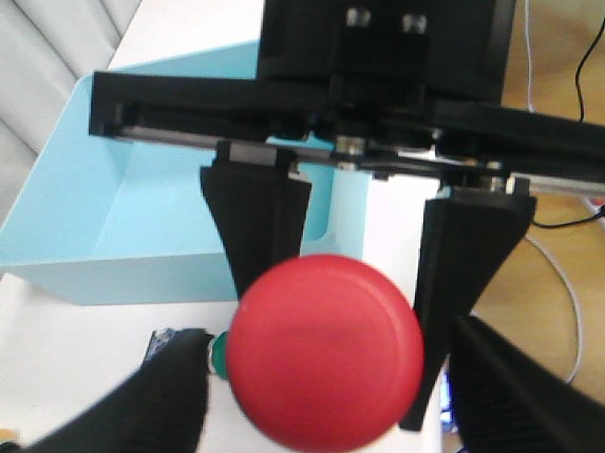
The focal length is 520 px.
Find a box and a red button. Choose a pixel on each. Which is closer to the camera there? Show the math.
Box: at (109, 225), depth ≈ 56.2 cm
Red button: at (324, 352), depth ≈ 9.5 cm
Depths: 9.5 < 56.2
Answer: red button
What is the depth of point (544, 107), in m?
1.49
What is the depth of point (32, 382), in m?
0.48
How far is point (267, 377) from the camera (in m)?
0.10
